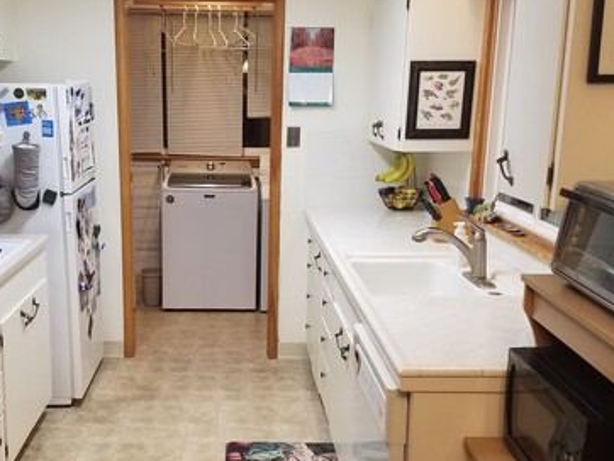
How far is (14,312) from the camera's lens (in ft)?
9.67

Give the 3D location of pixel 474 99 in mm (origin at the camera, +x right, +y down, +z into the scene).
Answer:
(716, -563, 3414)

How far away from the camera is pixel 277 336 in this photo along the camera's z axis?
4.48 m

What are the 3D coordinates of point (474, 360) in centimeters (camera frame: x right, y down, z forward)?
(41, 32, 190)

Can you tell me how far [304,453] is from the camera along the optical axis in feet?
10.9

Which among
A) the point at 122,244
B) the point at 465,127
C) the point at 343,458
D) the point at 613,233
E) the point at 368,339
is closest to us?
the point at 613,233

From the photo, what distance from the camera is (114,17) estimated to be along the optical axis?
4.07 m

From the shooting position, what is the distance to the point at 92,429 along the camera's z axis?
11.4ft

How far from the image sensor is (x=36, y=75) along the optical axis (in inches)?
161

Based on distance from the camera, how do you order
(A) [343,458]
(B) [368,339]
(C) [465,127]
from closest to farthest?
1. (B) [368,339]
2. (A) [343,458]
3. (C) [465,127]

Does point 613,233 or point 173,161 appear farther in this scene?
point 173,161

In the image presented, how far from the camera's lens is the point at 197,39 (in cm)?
565

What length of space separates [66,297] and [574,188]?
2.57m

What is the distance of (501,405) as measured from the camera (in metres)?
1.86

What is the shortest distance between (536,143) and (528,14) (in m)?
0.35

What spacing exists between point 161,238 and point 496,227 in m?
2.99

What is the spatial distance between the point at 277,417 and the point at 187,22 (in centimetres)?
317

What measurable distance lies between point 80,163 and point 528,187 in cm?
236

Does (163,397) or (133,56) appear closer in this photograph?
(163,397)

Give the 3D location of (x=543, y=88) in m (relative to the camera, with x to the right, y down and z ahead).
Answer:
(0.57, -0.34, 1.93)

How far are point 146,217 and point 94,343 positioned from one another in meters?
1.81

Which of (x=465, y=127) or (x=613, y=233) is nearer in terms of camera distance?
(x=613, y=233)

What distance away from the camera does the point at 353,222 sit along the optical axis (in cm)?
385
